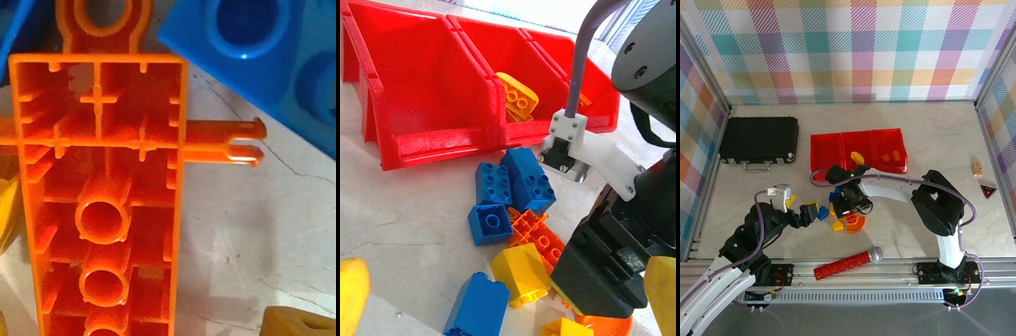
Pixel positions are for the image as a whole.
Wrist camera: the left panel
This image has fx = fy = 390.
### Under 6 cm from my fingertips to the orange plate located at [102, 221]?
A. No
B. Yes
B.

